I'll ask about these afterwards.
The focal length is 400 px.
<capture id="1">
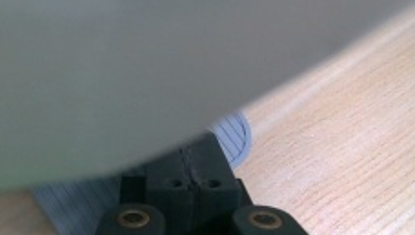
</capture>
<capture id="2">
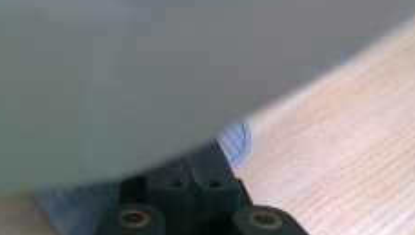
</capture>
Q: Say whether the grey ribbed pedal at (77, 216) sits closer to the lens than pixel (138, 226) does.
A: no
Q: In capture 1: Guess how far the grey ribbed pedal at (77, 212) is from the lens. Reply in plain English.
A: That's 0.098 metres.
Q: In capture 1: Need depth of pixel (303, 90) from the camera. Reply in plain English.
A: Roughly 0.171 metres from the viewpoint.
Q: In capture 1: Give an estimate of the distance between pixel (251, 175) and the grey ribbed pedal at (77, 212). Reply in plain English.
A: Approximately 0.065 metres.
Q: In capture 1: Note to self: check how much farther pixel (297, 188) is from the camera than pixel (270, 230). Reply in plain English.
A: Just about 0.070 metres.
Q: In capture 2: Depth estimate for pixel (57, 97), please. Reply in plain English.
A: The depth is 0.111 metres.
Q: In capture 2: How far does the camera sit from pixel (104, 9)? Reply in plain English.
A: It's roughly 0.132 metres from the lens.
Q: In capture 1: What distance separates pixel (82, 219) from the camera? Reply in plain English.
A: It's roughly 0.097 metres from the lens.
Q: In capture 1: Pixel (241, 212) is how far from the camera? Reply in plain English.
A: 0.078 metres or so.
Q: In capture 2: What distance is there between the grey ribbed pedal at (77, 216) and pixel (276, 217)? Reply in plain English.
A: approx 0.053 metres
